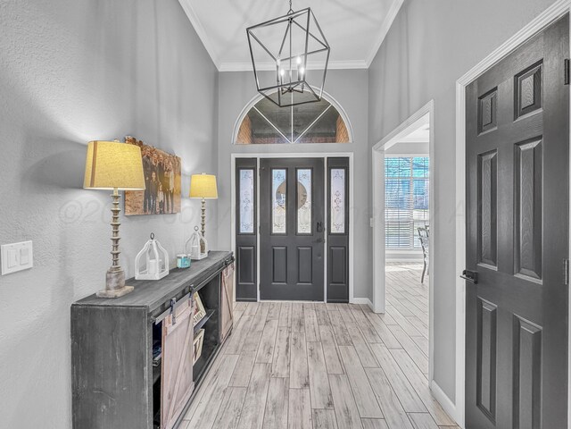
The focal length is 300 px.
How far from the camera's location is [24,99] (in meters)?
1.25

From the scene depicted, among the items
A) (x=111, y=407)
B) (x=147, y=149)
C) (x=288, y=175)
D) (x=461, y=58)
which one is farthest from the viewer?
(x=288, y=175)

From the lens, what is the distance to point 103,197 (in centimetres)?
180

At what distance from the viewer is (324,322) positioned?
12.0ft

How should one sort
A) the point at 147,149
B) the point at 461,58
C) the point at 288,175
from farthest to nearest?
the point at 288,175
the point at 147,149
the point at 461,58

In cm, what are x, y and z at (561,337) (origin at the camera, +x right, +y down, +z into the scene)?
(111, 49, 119)

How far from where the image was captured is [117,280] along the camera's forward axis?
65.2 inches

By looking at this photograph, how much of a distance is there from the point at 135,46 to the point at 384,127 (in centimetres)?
266

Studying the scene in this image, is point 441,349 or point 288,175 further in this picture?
point 288,175

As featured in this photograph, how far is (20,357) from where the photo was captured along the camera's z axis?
1241 millimetres

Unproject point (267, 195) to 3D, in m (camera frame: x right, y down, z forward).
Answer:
(-0.27, -0.29, 4.40)

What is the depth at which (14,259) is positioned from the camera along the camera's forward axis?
1.20 meters

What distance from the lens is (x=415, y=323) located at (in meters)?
3.63

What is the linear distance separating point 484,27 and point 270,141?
10.1 ft

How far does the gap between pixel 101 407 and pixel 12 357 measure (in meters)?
0.52

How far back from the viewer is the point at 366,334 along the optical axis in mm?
3307

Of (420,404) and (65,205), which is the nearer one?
(65,205)

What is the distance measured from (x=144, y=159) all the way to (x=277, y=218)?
245 centimetres

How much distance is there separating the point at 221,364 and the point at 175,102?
2493 mm

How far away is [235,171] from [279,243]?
126cm

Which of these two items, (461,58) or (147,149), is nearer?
(461,58)

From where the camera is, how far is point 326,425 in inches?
75.7

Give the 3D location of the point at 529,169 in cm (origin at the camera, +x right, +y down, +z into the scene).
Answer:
(113, -21, 136)
